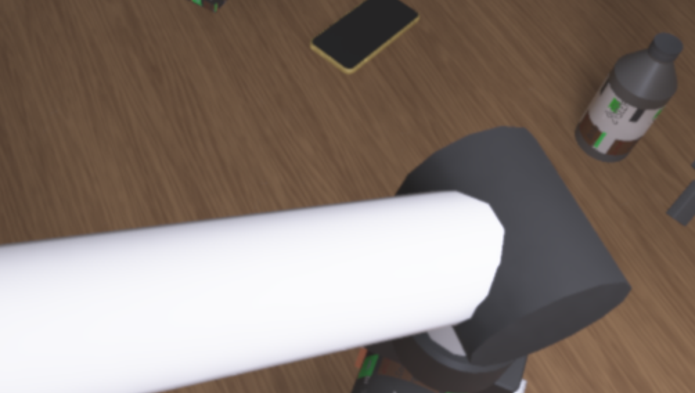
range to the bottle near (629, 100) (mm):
804
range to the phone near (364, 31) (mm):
950
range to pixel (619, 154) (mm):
879
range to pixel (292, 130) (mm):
861
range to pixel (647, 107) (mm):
804
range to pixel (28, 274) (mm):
230
